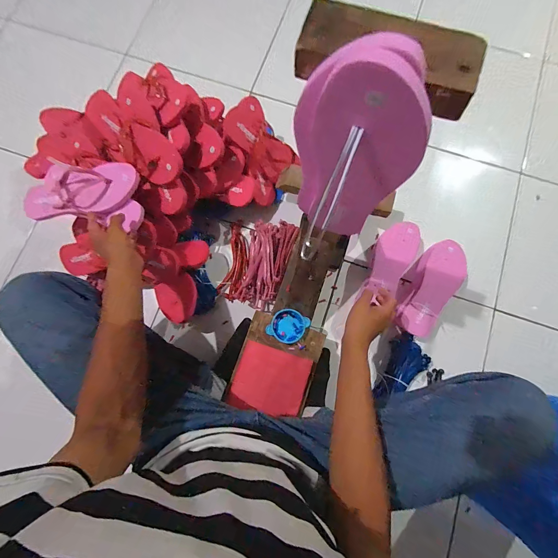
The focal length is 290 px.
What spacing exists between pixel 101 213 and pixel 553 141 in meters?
1.220

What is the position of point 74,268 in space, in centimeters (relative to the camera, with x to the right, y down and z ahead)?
(-45.4, -2.4, 64.6)

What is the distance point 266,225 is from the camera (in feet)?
2.401

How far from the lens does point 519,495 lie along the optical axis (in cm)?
57.7

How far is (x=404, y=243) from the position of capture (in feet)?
2.269

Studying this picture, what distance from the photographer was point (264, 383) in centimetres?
60.5

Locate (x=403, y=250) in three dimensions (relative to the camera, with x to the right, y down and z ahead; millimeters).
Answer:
(297, -67, 692)

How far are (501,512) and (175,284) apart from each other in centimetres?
83.6

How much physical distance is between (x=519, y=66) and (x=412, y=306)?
79.8cm

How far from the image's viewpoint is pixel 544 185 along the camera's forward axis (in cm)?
76.1

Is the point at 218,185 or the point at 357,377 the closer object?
the point at 357,377

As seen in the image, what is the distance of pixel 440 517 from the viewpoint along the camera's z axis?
2.075 ft

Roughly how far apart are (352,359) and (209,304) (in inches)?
15.65

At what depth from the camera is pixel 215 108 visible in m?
0.661

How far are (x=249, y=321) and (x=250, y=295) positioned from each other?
0.240ft

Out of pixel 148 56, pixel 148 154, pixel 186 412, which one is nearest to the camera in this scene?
pixel 186 412

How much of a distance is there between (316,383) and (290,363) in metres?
0.070

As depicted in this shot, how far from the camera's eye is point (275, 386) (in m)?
0.603

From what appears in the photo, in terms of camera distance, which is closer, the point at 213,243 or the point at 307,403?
the point at 307,403

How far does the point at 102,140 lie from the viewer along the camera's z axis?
0.611 metres

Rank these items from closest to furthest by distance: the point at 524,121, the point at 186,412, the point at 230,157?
the point at 186,412 → the point at 230,157 → the point at 524,121

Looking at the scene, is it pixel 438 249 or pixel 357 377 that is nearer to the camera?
pixel 357 377

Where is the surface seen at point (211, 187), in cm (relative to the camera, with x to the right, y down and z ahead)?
(-15.0, -20.4, 65.4)
